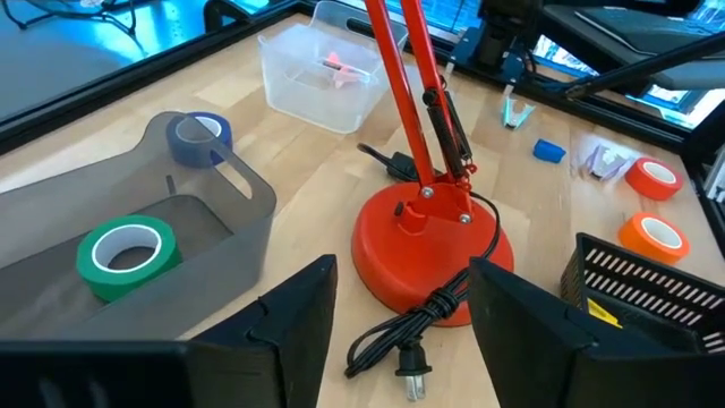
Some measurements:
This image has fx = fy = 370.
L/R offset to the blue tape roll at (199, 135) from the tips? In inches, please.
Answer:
That's 5.5 in left.
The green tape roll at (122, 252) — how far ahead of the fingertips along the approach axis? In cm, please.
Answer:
15.0 cm in the pointing direction.
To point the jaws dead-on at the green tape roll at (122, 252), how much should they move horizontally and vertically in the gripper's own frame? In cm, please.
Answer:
The in-plane displacement from the gripper axis to the green tape roll at (122, 252) amounts to 19.5 cm left and 7.0 cm down.
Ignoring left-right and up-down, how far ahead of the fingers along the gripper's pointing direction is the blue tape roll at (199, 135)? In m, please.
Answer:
0.189 m from the fingertips.
